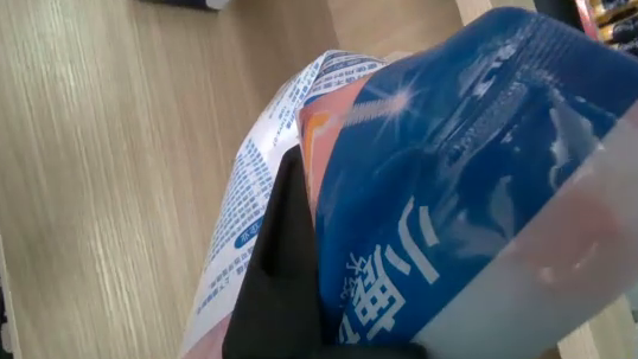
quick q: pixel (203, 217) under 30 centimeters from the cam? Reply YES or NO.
NO
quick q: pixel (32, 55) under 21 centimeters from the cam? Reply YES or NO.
NO
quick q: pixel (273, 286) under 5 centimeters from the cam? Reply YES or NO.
NO
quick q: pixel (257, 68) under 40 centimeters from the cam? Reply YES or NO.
NO
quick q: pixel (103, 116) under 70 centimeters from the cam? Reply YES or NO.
YES
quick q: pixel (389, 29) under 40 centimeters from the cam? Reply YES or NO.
NO
